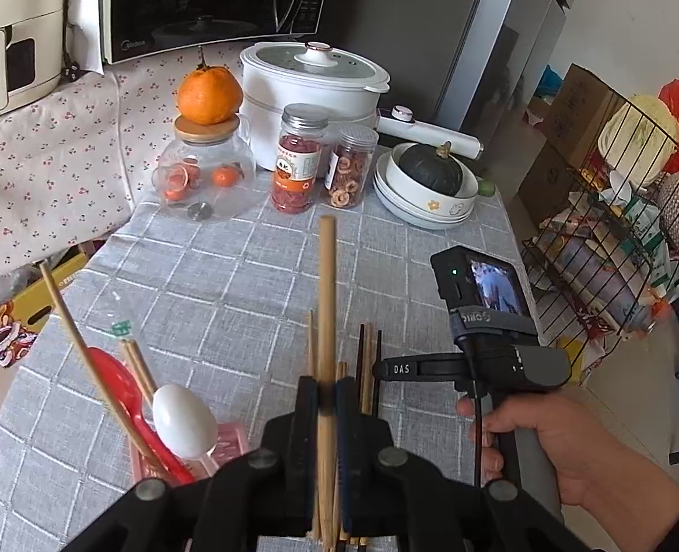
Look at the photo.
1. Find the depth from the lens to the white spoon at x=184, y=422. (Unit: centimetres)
17 centimetres.
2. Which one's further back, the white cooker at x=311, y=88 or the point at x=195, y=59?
The point at x=195, y=59.
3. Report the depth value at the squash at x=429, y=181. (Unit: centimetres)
49 centimetres.
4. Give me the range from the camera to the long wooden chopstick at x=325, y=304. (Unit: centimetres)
14 centimetres.
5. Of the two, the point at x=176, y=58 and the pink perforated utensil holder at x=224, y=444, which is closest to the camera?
The pink perforated utensil holder at x=224, y=444.
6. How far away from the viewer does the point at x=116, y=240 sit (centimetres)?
40 centimetres.
